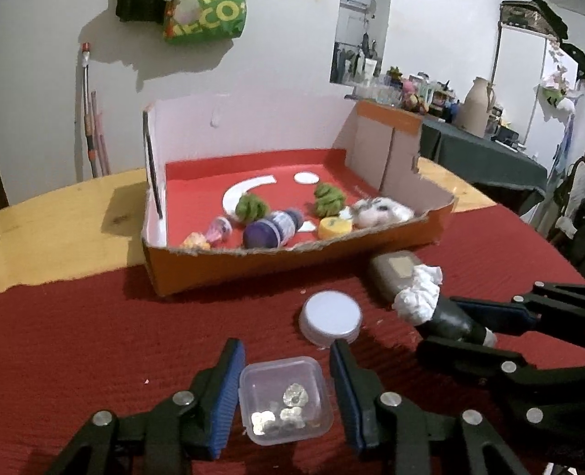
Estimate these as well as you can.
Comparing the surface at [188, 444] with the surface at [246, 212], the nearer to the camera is the surface at [188, 444].
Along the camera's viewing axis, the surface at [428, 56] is one hundred thirty-one centimetres out.
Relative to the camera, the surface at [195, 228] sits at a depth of twenty-six centimetres.
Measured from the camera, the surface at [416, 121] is twenty-nine centimetres away.
